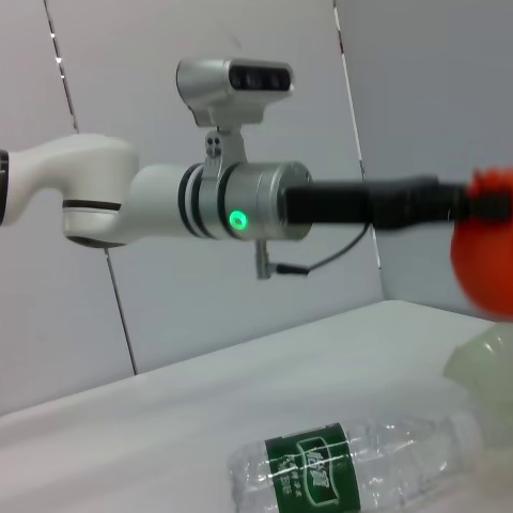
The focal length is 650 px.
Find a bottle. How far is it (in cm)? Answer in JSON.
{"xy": [363, 465], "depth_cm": 43.6}
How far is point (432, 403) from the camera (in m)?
0.613
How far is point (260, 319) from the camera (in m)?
0.975
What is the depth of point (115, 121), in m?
0.862
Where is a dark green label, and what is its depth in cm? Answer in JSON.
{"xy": [311, 464], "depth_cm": 42.8}
